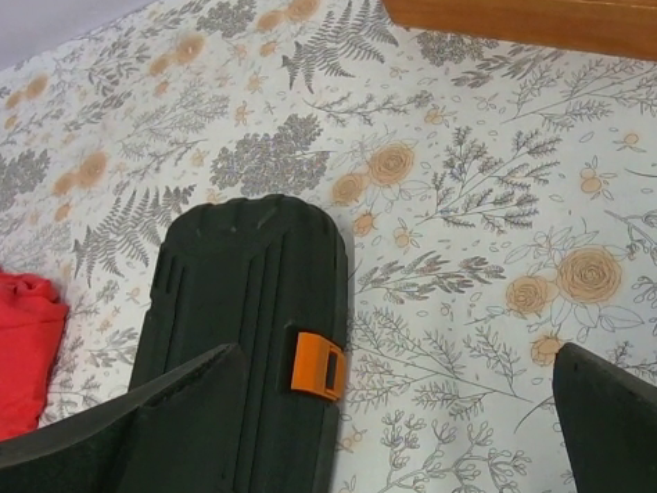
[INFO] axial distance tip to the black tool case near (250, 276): 16cm
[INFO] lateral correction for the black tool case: Left
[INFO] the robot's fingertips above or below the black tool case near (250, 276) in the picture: Below
